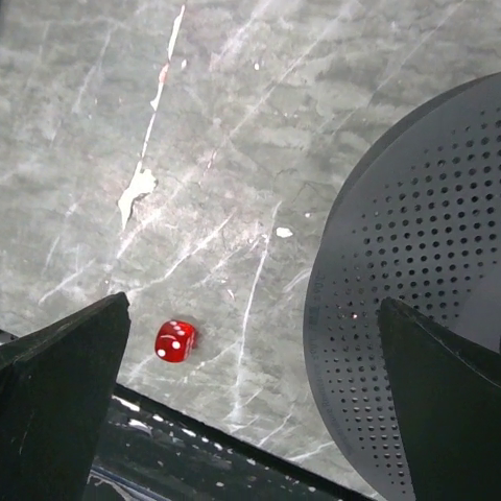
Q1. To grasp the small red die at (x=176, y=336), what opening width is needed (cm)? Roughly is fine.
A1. 2 cm

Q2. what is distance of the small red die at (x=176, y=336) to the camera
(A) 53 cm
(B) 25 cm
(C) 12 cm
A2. B

